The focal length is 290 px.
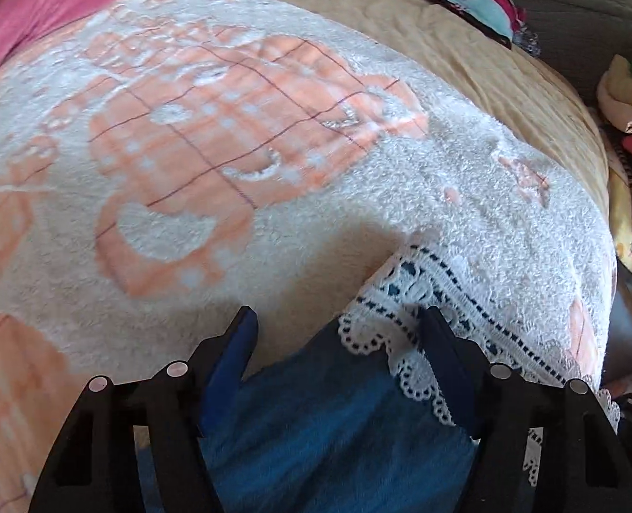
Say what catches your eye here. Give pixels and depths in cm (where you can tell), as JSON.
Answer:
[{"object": "blue pants", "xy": [337, 441], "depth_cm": 9.1}, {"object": "white lace hem", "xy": [432, 289]}]

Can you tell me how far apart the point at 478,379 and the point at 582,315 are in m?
0.17

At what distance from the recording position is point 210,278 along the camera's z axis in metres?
0.12

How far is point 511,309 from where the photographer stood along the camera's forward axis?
0.13 meters

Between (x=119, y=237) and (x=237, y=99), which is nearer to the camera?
(x=119, y=237)

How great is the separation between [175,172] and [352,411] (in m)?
0.14

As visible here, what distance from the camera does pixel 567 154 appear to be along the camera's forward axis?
240 millimetres

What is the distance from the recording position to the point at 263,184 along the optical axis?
0.481ft

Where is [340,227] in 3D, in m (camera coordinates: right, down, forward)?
(0.012, -0.014, 0.143)

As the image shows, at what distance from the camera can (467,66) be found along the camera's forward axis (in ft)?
0.97

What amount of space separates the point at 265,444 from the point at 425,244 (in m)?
0.10

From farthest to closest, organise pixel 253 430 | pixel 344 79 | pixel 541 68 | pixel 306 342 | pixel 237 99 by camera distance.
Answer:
1. pixel 541 68
2. pixel 344 79
3. pixel 237 99
4. pixel 306 342
5. pixel 253 430

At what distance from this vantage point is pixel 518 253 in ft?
0.50

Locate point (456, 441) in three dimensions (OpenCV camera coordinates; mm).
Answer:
(56, 78, 93)

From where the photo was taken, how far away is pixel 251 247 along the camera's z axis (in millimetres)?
132

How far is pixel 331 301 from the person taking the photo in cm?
12.7

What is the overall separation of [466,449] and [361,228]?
117 millimetres

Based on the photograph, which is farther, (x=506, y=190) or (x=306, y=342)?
(x=506, y=190)
